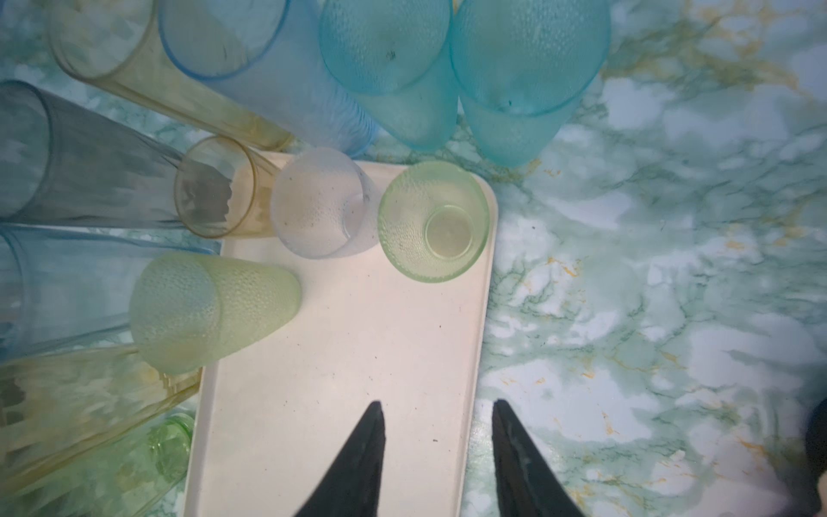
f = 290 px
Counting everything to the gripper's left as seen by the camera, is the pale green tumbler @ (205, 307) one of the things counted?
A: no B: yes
B
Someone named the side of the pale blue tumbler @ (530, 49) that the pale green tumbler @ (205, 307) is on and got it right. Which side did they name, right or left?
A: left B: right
A
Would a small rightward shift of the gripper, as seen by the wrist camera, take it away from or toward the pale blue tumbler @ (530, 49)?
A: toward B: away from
A
